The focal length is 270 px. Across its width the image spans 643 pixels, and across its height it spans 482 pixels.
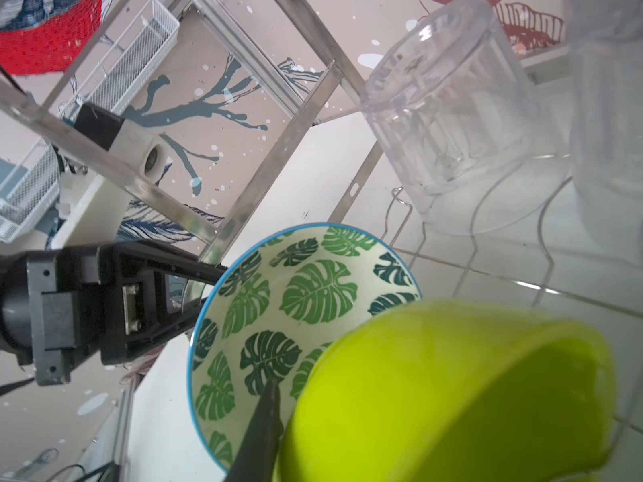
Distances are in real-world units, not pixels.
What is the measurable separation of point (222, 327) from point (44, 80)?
0.650 meters

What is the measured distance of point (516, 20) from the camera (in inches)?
12.04

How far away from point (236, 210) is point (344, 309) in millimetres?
95

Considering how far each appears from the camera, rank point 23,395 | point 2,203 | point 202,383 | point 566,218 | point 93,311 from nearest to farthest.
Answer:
point 202,383 → point 93,311 → point 566,218 → point 2,203 → point 23,395

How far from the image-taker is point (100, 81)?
491 mm

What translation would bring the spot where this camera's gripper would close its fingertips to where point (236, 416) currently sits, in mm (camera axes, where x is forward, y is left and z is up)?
(37, 33, -32)

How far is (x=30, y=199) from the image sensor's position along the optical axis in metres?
0.441

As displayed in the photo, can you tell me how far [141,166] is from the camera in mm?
165

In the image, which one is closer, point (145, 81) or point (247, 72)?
point (145, 81)

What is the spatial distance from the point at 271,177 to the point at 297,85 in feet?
1.746

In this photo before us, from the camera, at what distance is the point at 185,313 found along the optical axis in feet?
0.580

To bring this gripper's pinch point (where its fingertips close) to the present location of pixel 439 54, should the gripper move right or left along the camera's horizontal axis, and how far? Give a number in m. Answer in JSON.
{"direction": "right", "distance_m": 0.062}

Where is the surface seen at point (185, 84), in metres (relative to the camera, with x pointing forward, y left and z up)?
(0.566, 0.299, 0.322)

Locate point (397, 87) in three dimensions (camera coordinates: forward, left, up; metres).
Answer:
(0.142, -0.038, 0.074)

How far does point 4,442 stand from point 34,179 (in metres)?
0.532

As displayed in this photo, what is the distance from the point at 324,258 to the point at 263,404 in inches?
3.26

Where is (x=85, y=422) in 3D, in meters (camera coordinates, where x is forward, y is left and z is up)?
(0.591, 0.552, -0.396)

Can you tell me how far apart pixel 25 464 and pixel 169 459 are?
521mm

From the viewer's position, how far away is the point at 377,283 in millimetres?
153

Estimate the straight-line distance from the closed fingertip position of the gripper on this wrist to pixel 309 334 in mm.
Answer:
77

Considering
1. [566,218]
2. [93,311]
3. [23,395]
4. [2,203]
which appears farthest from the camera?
[23,395]

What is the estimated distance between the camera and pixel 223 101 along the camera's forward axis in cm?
61.0

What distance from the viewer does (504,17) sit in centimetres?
31.0

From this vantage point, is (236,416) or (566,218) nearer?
(236,416)

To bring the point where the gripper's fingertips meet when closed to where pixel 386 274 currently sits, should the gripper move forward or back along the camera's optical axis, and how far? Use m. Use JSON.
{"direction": "forward", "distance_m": 0.052}

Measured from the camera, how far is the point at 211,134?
611 millimetres
